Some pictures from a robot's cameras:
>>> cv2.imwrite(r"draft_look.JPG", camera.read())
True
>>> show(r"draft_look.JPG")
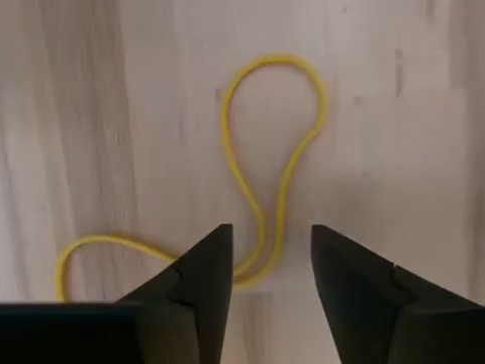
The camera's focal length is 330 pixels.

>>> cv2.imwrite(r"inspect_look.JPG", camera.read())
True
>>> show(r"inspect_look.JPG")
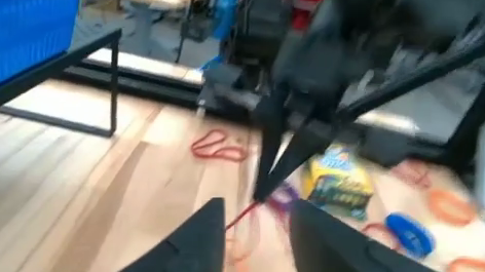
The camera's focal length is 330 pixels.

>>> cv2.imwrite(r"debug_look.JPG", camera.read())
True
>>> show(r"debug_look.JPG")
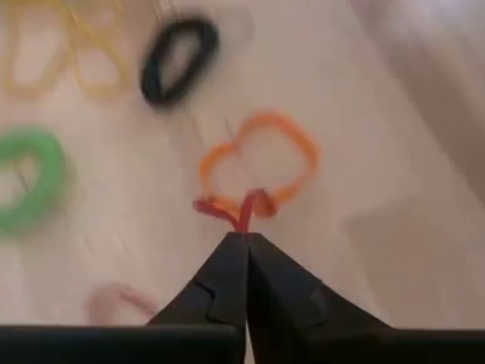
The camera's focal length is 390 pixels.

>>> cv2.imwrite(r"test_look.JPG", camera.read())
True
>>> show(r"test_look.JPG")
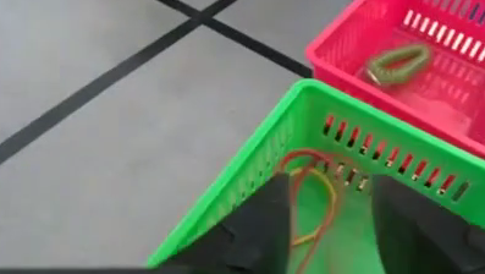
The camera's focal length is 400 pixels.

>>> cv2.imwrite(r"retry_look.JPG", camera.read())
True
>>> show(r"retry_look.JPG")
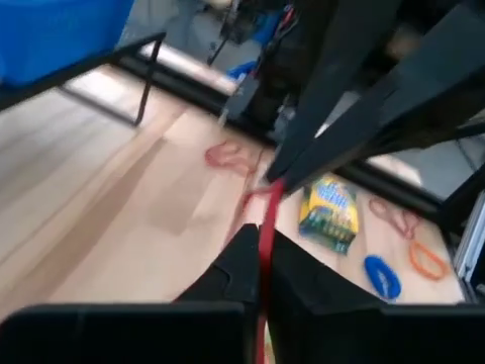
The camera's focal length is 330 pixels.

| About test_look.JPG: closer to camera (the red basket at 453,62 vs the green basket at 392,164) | The green basket. |
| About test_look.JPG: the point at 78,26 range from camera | 1.811 m. |
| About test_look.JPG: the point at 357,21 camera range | 0.237 m. |
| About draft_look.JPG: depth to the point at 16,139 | 0.120 m. |
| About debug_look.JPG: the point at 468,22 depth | 0.235 m. |
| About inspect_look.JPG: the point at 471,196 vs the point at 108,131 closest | The point at 108,131. |
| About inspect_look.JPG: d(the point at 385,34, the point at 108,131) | 0.336 m. |
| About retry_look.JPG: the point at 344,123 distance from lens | 0.104 m. |
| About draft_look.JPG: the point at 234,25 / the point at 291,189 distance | 0.058 m. |
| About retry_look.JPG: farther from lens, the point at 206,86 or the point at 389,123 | The point at 206,86. |
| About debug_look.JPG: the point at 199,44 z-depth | 0.208 m. |
